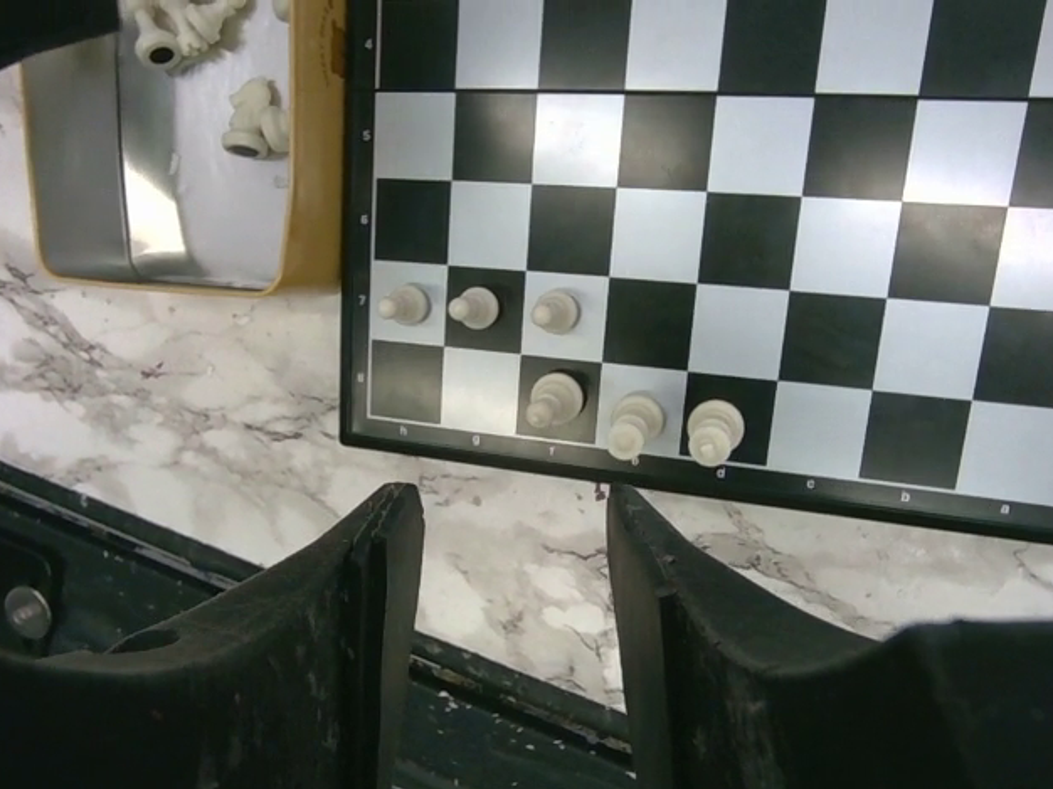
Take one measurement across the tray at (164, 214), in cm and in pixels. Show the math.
True size ≈ 12.6 cm
Edge pixels: (27, 147), (342, 147)
Size in pixels = 342 - 27 = 315 px
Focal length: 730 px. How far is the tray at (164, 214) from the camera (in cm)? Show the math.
Depth = focal length · true size / size in pixels = 730 · 12.6 / 315 = 29.2 cm
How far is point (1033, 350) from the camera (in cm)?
23.5
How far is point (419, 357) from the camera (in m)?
0.290
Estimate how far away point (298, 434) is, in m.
0.330
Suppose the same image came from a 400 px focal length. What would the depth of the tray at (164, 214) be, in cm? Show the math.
Depth = focal length · true size / size in pixels = 400 · 12.6 / 315 = 16.0 cm
